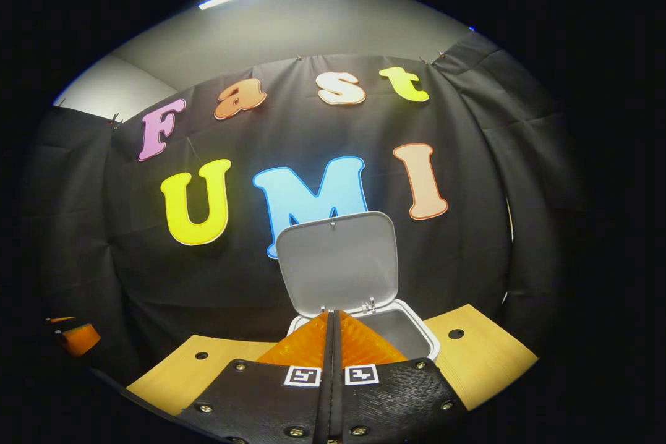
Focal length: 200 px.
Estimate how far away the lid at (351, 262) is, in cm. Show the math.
True size ≈ 17.7 cm
Opposite edges: (282, 274), (396, 255)
Apparent size = √((396 - 282)² + (274 - 255)²) = 116 px
Depth = focal length · true size / apparent size = 200 · 17.7 / 116 = 30.5 cm
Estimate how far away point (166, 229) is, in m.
0.515
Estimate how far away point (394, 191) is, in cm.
59.4
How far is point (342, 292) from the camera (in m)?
0.299
